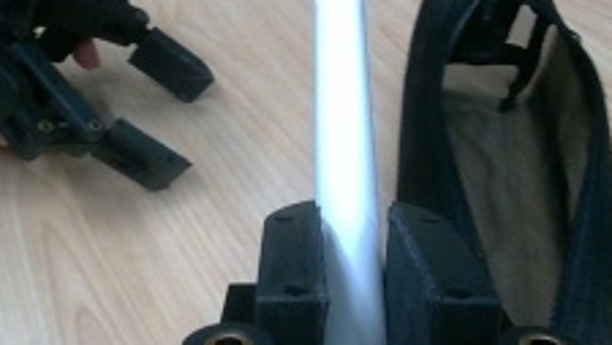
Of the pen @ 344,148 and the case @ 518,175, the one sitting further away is the case.
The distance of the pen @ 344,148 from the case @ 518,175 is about 20.5 cm.
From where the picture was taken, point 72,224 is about 26.8 cm away.
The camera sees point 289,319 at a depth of 7.3 cm.
